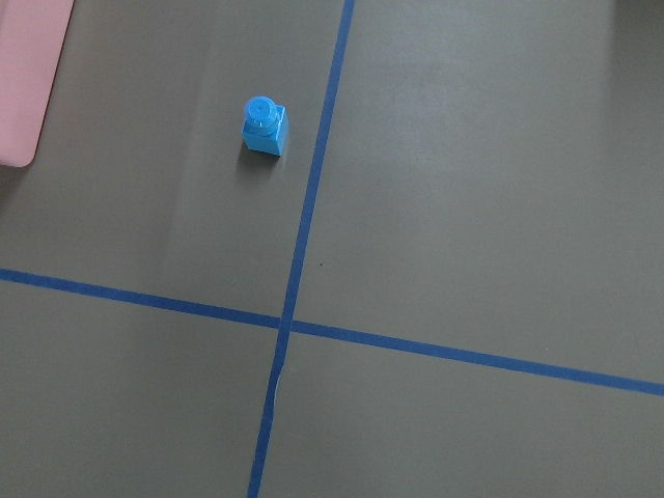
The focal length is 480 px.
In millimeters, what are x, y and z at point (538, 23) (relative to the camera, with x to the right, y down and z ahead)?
(197, -215, 459)

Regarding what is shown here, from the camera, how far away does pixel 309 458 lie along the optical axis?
1.315 feet

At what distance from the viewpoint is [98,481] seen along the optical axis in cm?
39.5

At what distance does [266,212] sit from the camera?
43.0 centimetres

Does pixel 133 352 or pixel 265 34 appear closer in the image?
pixel 133 352

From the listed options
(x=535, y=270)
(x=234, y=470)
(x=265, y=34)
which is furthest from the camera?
(x=265, y=34)

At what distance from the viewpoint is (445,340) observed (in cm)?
41.6

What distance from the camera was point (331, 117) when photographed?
44.3cm

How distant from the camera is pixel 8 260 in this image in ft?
1.379

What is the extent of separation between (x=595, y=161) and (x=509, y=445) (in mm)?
265

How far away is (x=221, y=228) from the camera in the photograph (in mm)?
427

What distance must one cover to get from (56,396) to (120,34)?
0.332m

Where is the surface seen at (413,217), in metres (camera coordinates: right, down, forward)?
(0.072, -0.027, 0.431)

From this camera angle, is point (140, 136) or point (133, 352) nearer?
point (133, 352)

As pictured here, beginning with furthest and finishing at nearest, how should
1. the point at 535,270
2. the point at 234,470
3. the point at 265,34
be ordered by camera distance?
1. the point at 265,34
2. the point at 535,270
3. the point at 234,470

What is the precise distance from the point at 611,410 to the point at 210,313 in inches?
13.97

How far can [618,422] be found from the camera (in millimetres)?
408

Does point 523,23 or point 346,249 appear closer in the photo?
point 346,249

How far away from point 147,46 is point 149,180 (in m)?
0.130

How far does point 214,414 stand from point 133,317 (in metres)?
0.108

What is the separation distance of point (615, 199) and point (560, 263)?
0.261ft

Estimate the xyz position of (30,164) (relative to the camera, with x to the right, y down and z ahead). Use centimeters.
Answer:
(-27.4, -7.5, 43.3)

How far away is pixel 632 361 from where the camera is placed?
1.364ft
